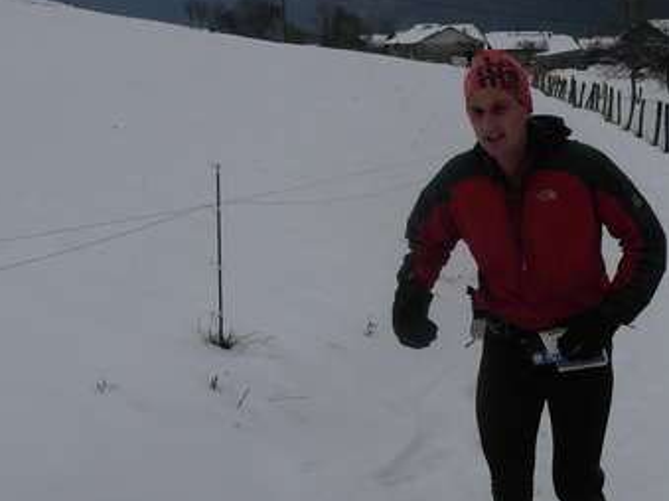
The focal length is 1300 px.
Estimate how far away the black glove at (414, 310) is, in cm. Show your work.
Endpoints: (408, 279), (418, 349)
True span: about 18.4 cm
Span in pixels = sqrt((418 - 408)^2 + (349 - 279)^2) = 71 px
Distance from the camera = focal length * true span / span in pixels = 1300 * 18.4 / 71 = 336.9 cm
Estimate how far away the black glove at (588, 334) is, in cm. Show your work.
Endpoints: (561, 335), (614, 335)
True span: about 13.9 cm
Span in pixels = 614 - 561 = 53 px
Distance from the camera = focal length * true span / span in pixels = 1300 * 13.9 / 53 = 340.9 cm
